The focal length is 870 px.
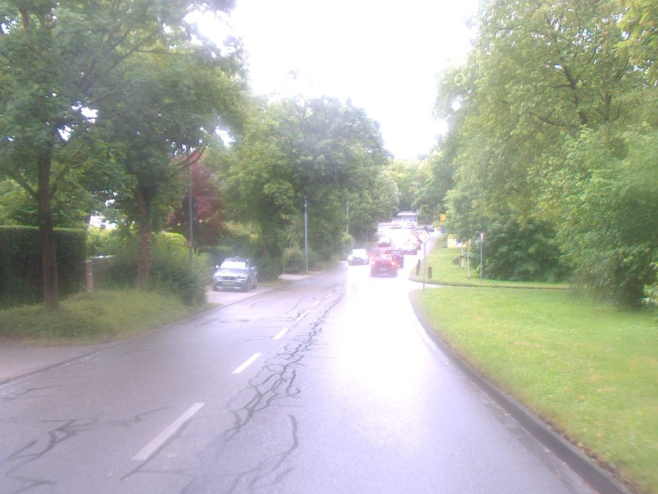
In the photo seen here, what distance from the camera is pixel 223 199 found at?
2144 inches

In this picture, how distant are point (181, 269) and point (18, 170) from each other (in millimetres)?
11976

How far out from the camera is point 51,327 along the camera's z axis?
63.9ft

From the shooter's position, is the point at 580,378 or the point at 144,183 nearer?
the point at 580,378

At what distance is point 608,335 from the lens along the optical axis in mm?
16264

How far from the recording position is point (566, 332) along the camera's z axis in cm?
1755

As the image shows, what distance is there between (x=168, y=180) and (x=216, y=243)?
23.9 meters

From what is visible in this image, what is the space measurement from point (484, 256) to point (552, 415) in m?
50.3

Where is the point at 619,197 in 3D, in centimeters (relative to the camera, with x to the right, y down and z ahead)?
(742, -119, 2215)

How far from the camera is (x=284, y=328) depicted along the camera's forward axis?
2216 cm

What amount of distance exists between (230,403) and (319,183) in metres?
39.3

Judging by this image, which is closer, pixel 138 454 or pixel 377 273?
pixel 138 454

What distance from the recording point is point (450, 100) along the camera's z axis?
40.9 meters

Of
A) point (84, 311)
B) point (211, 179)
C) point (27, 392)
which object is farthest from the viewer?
point (211, 179)

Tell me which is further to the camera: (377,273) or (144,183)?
(377,273)

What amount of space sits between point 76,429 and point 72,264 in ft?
73.8

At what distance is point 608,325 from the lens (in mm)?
19569

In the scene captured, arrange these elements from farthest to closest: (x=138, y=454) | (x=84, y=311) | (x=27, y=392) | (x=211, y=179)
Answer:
(x=211, y=179) > (x=84, y=311) > (x=27, y=392) > (x=138, y=454)

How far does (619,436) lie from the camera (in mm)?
6980

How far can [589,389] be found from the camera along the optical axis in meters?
9.61

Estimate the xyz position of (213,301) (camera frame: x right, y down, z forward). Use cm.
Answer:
(-480, 215, 3641)

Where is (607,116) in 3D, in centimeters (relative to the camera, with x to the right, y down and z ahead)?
(1259, -563, 3931)

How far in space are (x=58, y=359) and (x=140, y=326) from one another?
23.6 feet
